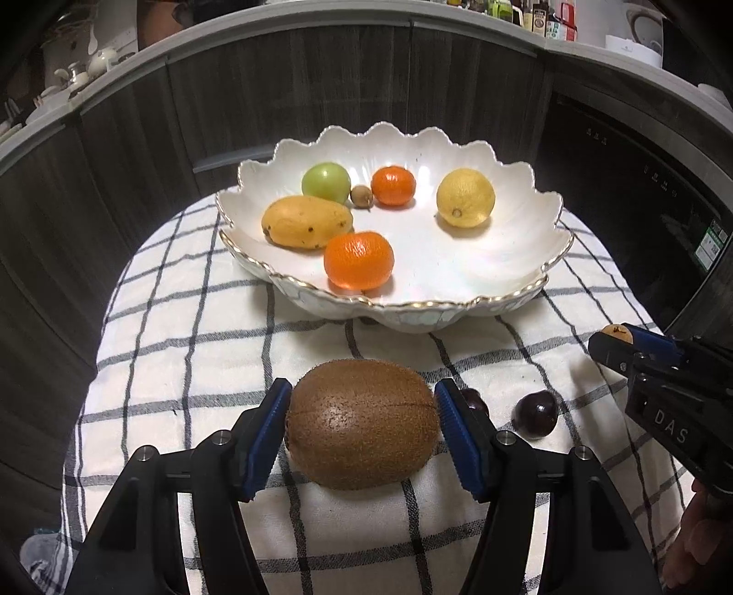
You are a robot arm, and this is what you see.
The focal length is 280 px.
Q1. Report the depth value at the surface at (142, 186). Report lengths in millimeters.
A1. The depth is 591mm.

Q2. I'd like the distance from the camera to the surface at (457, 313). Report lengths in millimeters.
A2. It's 127mm away.

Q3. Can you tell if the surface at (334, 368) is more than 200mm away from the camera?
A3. no

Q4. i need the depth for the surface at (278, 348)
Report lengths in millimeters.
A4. I'd estimate 180mm.

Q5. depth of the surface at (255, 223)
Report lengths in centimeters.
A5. About 21.4cm from the camera.

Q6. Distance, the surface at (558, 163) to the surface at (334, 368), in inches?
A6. The distance is about 32.1in.

